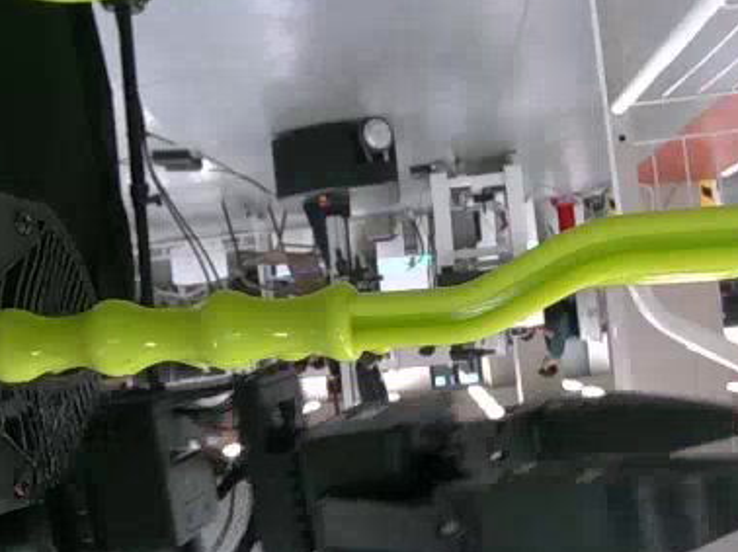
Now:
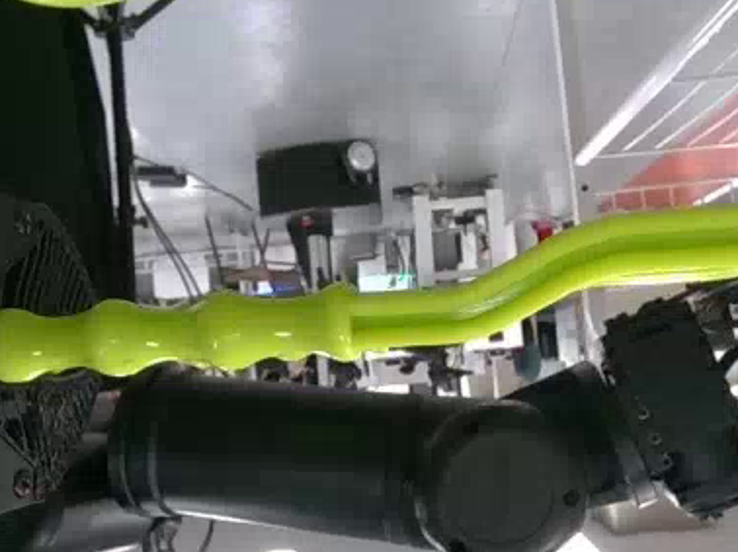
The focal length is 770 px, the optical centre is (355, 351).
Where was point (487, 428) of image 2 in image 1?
moved
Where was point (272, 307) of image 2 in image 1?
moved
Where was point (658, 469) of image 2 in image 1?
moved
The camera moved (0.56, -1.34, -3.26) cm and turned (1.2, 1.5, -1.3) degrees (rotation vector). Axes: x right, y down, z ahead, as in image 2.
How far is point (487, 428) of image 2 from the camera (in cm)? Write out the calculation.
In image 1: it moved, so can't triangulate
Depth by eye ≈ 33.0 cm
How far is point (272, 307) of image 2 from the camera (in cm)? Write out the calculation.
In image 1: it moved, so can't triangulate
Depth by eye ≈ 14.7 cm
